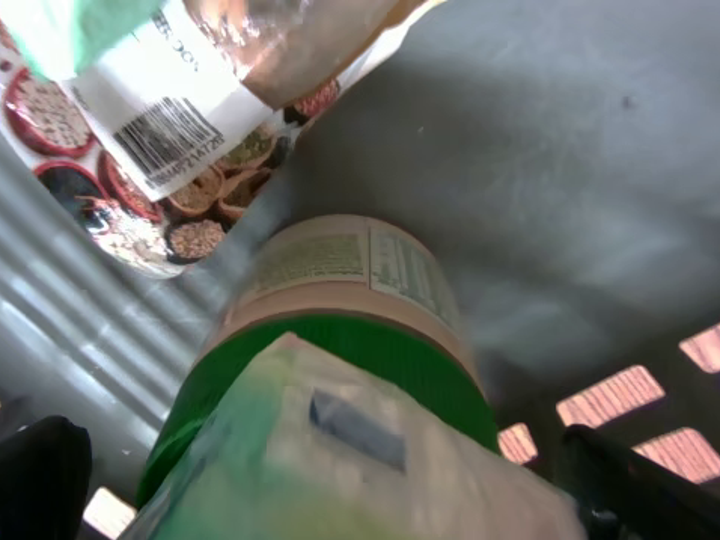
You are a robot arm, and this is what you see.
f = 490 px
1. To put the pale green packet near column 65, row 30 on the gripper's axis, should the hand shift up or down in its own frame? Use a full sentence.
In the tool frame, pointing straight at the pale green packet near column 65, row 30 requires the gripper to move up.
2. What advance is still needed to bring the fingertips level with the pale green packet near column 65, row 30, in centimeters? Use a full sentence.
For the fingertips to be even with the pale green packet near column 65, row 30, the arm must advance 1.4 centimeters.
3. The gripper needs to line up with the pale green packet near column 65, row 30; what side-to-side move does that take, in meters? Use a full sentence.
The arm's lateral step to align the jaws with the pale green packet near column 65, row 30 is 0.039 meters left.
